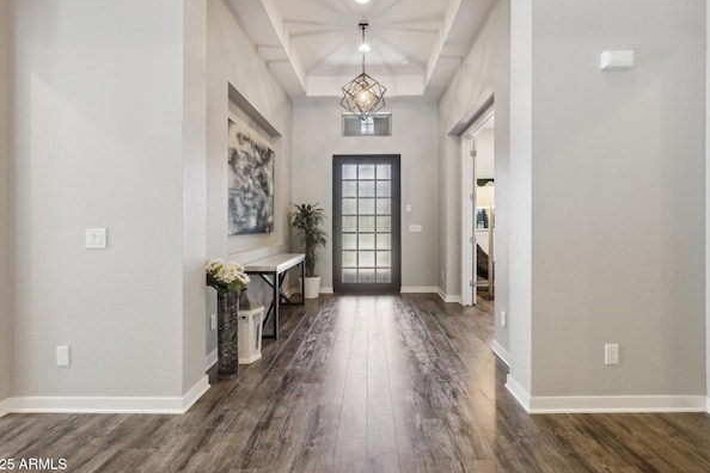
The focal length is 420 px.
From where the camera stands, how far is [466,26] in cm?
399

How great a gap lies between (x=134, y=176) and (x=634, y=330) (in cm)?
306

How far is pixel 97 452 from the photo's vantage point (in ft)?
6.69

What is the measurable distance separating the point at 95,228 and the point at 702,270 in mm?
3564

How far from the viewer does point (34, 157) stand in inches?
98.3

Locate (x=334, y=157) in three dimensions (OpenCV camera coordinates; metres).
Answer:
(-0.33, -1.28, 6.71)

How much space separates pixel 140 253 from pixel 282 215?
3.63 m

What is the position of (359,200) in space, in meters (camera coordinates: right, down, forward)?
(0.07, -0.59, 6.75)

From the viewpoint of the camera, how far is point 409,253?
21.9ft

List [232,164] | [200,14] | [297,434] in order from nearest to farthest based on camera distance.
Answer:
1. [297,434]
2. [200,14]
3. [232,164]

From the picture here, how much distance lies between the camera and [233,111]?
4224mm

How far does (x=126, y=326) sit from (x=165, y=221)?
665 mm

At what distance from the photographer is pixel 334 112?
6613 mm

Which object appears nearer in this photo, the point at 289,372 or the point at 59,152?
the point at 59,152

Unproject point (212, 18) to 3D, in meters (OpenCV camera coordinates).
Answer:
(-1.11, -1.69, 3.25)

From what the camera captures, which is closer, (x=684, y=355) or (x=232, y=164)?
(x=684, y=355)

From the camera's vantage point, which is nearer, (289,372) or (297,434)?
(297,434)

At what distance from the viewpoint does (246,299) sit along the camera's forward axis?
3434 mm

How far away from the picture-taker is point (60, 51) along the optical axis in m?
2.50

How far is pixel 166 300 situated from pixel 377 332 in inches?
89.3

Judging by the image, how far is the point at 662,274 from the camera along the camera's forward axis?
2414mm

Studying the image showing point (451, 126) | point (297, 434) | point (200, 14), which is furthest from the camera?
point (451, 126)

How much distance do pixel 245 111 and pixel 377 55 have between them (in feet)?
6.39
